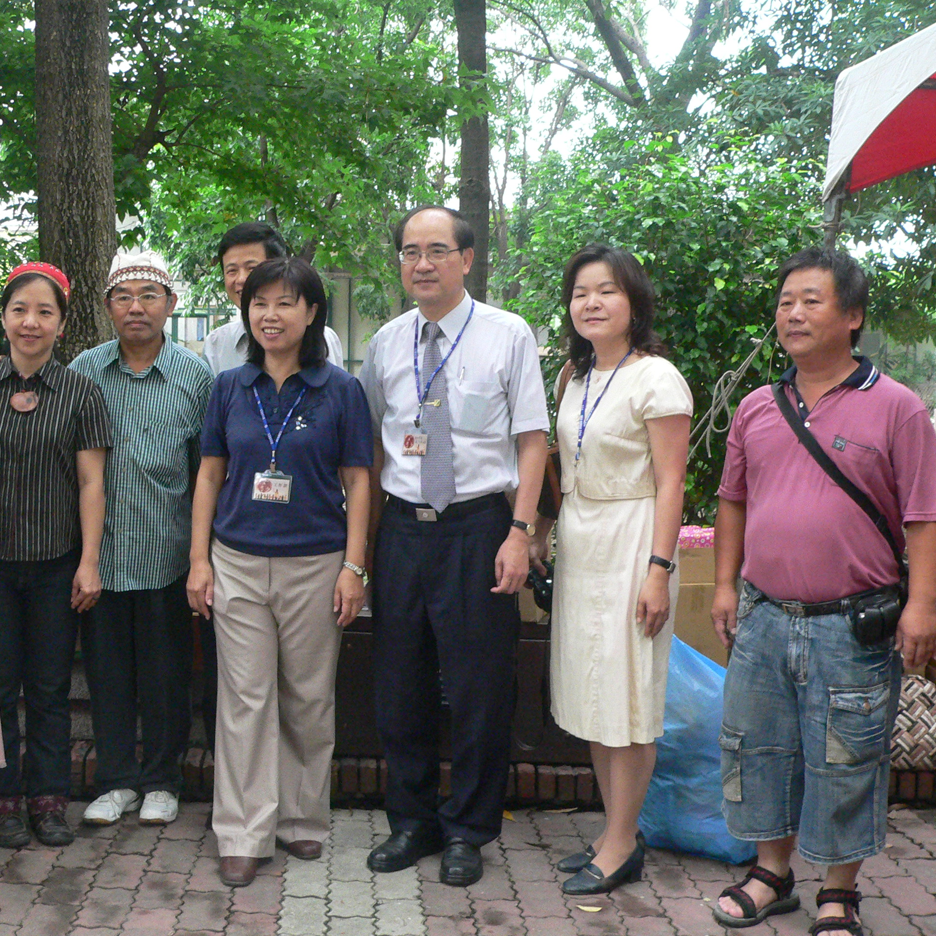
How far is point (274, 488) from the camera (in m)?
3.336
